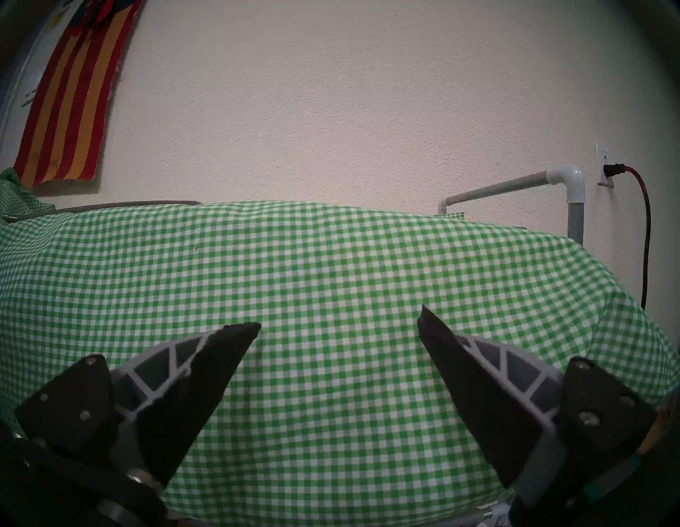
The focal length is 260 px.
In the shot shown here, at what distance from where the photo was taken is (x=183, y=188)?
47.2 cm

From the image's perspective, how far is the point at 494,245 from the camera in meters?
0.137

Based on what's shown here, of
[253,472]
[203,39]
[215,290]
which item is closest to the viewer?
[253,472]

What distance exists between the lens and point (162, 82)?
0.453 m

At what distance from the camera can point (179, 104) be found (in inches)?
18.04

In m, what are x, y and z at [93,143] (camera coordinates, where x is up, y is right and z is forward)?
(0.246, -0.517, 0.445)

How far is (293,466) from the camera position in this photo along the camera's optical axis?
106mm

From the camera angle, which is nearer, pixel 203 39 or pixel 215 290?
pixel 215 290

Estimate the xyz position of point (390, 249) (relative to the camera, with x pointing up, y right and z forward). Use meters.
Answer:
(0.005, 0.030, 0.142)

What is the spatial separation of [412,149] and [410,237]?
38.5 centimetres

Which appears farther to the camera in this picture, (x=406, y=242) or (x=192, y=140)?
(x=192, y=140)

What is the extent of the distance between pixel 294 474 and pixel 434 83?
60.1 centimetres

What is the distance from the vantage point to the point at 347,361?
0.122m

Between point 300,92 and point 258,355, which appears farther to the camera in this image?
point 300,92

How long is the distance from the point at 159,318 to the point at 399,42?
60.6 cm

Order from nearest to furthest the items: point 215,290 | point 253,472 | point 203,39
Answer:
point 253,472 < point 215,290 < point 203,39

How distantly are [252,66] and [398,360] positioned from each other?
1.873ft

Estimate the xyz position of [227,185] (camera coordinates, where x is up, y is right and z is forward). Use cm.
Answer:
(13.8, -20.5, 47.4)

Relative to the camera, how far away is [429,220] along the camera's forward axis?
14.8 centimetres

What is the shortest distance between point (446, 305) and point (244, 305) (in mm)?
105

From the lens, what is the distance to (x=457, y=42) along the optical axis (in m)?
0.456

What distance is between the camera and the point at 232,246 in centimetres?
14.2

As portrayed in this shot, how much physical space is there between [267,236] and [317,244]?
0.094 feet
